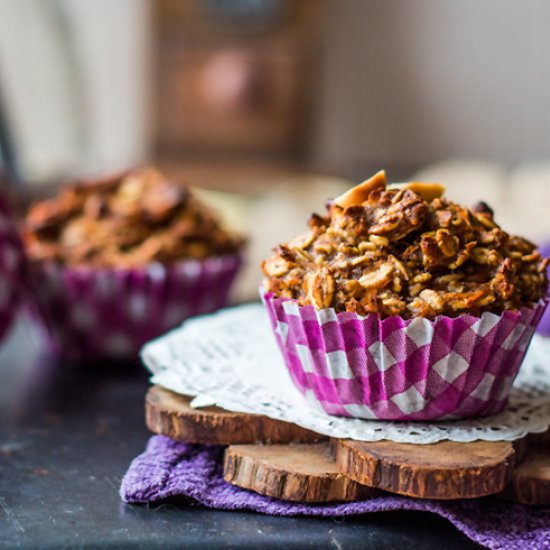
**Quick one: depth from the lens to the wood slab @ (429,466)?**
around 0.316 m

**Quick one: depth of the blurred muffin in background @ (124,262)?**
around 0.440 m

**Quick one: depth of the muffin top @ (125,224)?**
around 0.442 m

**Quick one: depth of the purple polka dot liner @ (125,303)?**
around 0.441 m

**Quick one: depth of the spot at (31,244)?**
around 0.448 m

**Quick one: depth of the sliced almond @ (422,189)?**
around 0.348 m

